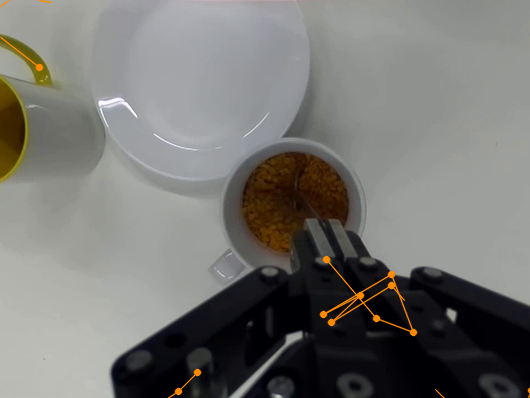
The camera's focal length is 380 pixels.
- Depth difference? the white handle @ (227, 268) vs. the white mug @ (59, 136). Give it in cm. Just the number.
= 5.6
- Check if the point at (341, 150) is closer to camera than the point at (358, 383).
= No.
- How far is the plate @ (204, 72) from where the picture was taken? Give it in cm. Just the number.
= 32.4
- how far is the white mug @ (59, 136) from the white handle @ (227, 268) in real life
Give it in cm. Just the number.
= 17.4
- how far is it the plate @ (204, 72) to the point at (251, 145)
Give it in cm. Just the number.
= 7.5
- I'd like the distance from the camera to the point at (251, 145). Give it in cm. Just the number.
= 32.3
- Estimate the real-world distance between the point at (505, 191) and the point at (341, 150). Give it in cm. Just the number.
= 12.9
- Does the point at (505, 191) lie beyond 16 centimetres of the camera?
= Yes.
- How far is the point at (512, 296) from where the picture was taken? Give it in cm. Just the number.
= 30.9
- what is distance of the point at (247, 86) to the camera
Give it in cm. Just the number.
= 32.0
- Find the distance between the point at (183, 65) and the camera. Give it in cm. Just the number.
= 32.5
